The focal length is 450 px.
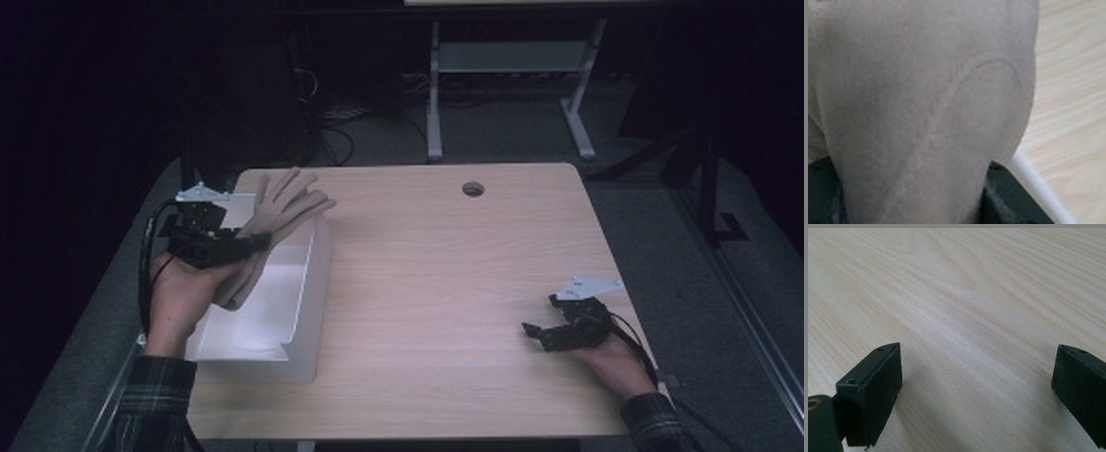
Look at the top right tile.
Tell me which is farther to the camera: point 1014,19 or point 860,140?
point 1014,19

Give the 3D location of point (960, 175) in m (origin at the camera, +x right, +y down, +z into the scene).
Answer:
(0.001, 0.013, 0.091)

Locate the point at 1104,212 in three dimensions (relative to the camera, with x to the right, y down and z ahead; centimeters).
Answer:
(10.4, 7.4, 34.2)

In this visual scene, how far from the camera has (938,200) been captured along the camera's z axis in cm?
8.6

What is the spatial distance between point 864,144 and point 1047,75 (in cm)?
33.8

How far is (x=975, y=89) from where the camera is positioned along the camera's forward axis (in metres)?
0.10

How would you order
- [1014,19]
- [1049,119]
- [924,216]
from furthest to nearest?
[1049,119]
[1014,19]
[924,216]

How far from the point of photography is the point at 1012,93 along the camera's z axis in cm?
10.8

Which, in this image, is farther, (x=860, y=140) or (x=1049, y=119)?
(x=1049, y=119)

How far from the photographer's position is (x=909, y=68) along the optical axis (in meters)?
0.09

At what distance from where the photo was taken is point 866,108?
0.09 m

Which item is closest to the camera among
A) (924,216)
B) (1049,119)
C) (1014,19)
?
(924,216)

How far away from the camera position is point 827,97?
0.305 feet

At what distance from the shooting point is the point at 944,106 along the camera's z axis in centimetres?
9.2

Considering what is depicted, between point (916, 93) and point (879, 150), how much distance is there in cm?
1.4

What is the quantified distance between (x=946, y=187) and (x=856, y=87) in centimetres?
2.7

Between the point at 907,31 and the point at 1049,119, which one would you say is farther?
the point at 1049,119

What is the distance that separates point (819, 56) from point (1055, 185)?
279 mm

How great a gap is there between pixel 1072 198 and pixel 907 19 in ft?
0.91

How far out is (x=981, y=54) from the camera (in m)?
0.10

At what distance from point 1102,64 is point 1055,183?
0.459 feet

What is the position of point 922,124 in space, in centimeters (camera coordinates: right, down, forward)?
(-0.7, 0.2, 8.9)

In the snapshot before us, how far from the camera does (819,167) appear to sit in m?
0.10
